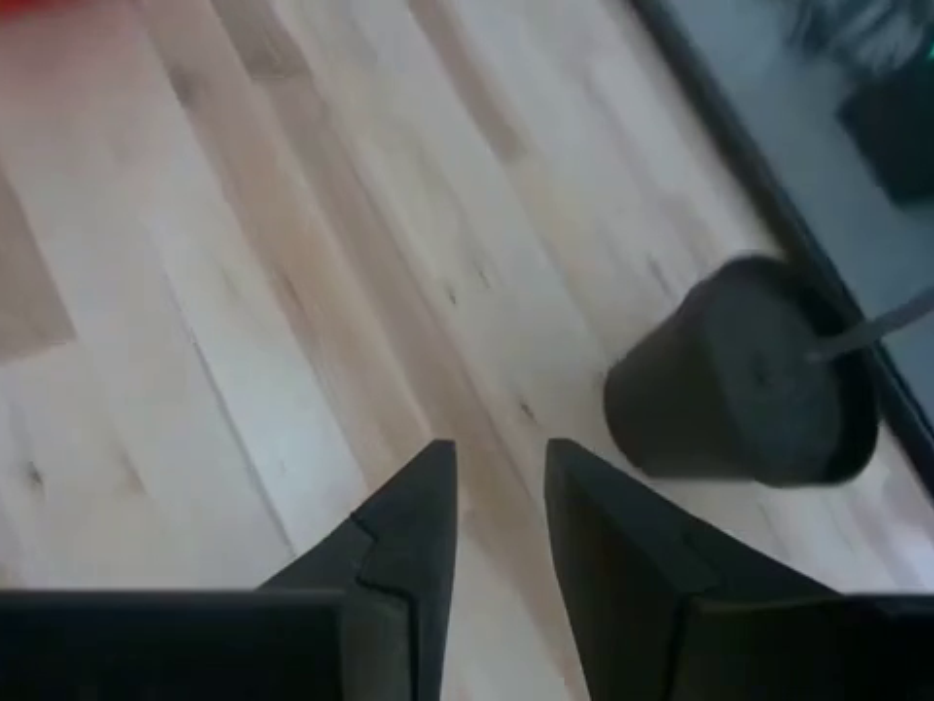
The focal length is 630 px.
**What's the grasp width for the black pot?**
about 0.110 m

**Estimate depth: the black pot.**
about 0.291 m

